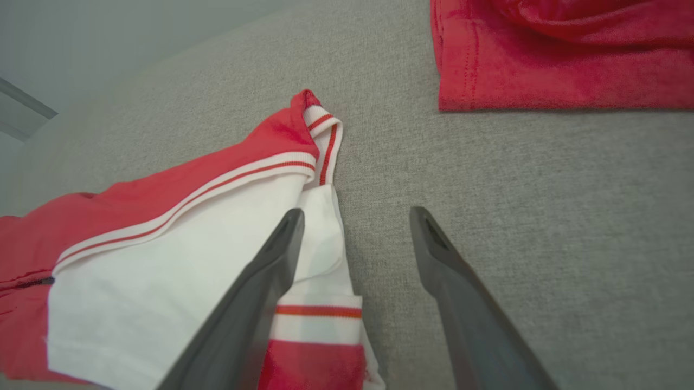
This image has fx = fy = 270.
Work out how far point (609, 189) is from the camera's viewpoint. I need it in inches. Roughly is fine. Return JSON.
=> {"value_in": 4}
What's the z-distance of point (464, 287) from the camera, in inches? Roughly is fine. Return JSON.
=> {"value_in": 3}
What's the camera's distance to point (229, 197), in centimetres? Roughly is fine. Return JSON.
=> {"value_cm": 14}
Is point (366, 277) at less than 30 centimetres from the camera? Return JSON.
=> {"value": true}
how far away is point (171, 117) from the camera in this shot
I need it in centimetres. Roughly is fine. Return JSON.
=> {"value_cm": 24}
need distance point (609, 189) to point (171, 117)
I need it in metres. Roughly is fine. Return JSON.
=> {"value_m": 0.31}
